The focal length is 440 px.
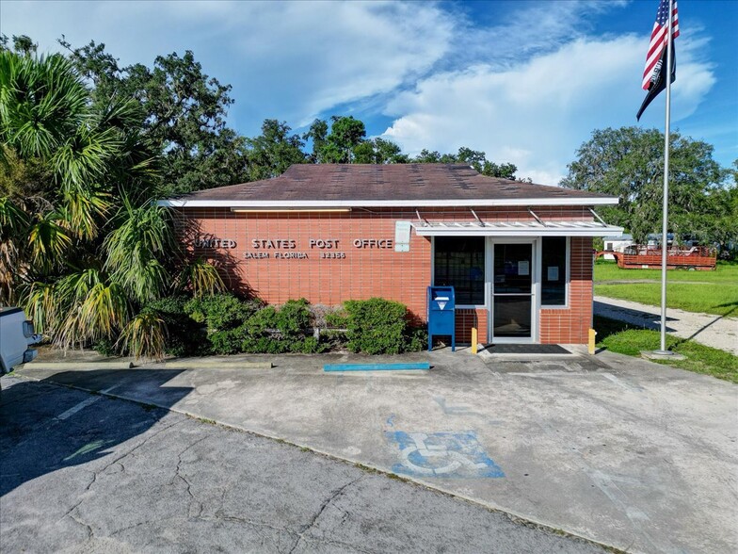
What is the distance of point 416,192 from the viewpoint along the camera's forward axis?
32.1 feet

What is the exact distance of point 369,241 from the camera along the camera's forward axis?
9477 millimetres

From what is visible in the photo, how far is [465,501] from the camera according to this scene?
3834 mm

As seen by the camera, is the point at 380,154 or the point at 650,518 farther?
the point at 380,154

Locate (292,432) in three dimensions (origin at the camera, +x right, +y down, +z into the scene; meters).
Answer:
(-0.91, 1.85, 5.17)

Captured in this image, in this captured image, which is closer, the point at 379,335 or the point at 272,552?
the point at 272,552

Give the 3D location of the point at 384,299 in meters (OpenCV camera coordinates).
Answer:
(0.33, 0.48, 9.37)

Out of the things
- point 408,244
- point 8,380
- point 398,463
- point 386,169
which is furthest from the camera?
point 386,169

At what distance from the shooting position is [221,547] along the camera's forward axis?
3230 millimetres

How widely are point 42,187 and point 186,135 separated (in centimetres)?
1588

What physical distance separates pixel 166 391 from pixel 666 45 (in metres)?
10.9

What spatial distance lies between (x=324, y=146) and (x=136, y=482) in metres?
33.9

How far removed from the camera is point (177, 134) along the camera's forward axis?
76.1ft

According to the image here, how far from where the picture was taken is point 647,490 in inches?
157

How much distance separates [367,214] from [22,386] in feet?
22.2

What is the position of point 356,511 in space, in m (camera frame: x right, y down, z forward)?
(-0.11, 1.97, 3.68)

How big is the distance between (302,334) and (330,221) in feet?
8.22

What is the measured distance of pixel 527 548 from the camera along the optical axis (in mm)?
3244

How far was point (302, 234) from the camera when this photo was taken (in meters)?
9.52

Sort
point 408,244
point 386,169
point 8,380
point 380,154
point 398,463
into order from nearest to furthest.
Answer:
point 398,463 → point 8,380 → point 408,244 → point 386,169 → point 380,154

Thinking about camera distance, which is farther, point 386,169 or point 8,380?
point 386,169

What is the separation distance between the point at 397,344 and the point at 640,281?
2234cm

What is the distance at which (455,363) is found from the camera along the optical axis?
26.5 feet
